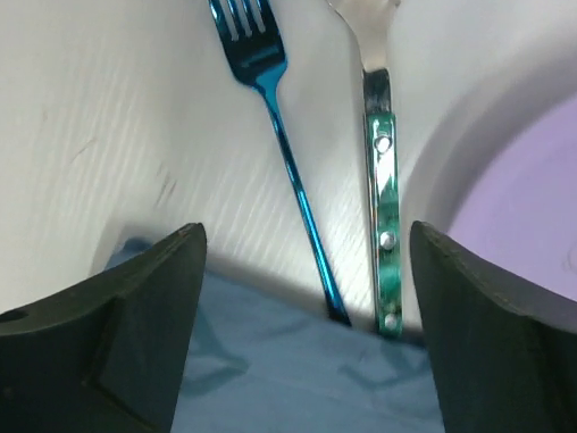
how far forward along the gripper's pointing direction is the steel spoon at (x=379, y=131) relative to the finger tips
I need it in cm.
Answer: The steel spoon at (x=379, y=131) is 5.4 cm ahead.
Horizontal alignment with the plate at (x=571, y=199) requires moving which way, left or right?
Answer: The plate at (x=571, y=199)? right.
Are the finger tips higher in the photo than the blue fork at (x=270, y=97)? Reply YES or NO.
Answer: NO.
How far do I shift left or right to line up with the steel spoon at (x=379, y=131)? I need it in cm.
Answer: It comes to 3.1 cm to the right.
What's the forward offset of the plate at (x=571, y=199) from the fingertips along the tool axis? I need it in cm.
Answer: The plate at (x=571, y=199) is 4.8 cm ahead.
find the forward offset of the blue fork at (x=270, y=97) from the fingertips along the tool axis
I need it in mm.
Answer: 62 mm.
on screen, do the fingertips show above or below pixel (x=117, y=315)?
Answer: In the photo, the fingertips are above pixel (x=117, y=315).
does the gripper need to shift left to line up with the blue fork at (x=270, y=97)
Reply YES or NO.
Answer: YES
